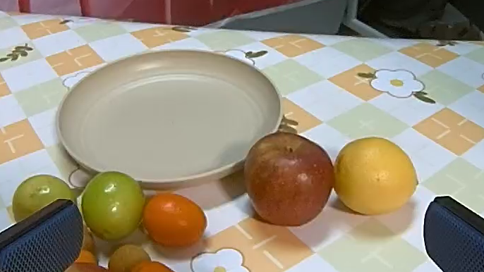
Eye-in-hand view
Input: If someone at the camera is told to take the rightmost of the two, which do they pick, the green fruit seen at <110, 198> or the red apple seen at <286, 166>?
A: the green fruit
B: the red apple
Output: B
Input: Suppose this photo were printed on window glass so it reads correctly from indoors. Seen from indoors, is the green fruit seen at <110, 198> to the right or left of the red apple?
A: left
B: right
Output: A
